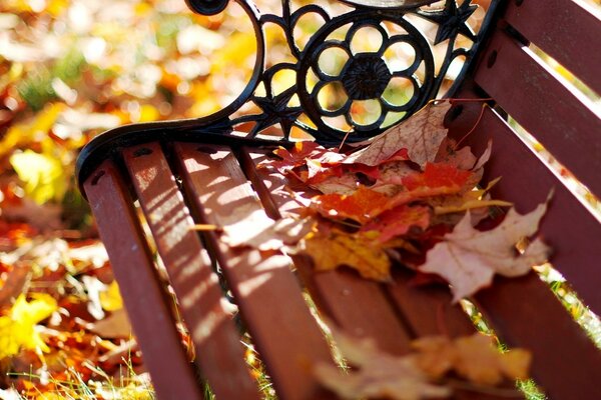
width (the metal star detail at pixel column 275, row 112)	3 inches.
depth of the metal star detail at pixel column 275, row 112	54 inches.
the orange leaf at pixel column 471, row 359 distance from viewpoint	38 inches.
